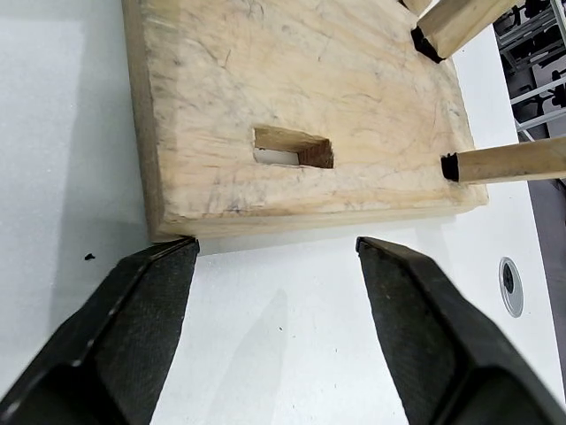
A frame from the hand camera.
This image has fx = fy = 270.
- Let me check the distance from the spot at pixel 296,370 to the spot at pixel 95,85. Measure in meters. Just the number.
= 0.137
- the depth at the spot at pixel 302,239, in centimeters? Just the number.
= 13.4
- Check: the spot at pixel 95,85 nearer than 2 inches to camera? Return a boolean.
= false
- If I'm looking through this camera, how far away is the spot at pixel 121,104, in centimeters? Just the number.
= 9.9
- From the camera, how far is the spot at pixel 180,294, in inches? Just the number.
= 3.3
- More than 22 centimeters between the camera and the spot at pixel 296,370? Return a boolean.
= false
